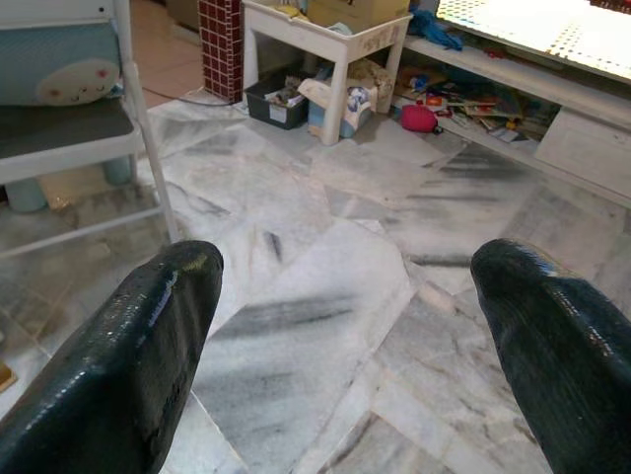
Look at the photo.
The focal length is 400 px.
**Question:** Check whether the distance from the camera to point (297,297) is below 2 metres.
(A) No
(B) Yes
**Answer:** (B) Yes

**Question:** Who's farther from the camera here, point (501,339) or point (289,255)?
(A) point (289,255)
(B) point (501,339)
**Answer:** (A) point (289,255)

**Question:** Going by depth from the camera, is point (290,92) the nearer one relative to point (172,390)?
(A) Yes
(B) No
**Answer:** (B) No

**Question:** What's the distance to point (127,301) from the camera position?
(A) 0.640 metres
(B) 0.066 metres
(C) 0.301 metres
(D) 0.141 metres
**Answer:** (B) 0.066 metres

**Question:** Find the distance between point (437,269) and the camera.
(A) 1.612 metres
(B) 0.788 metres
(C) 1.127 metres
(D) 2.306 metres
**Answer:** (C) 1.127 metres

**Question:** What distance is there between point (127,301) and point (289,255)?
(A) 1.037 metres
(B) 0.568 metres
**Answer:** (A) 1.037 metres

